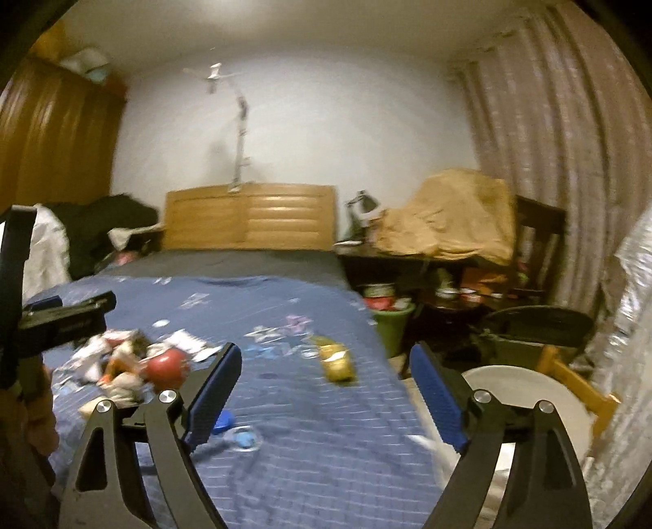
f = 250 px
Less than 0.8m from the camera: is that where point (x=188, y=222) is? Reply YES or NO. NO
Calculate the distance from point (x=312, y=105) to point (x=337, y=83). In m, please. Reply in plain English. It comes to 0.3m.
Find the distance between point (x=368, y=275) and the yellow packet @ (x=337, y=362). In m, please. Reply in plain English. approx 1.2m
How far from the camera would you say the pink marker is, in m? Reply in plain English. This image doesn't seem to have a pink marker in it.
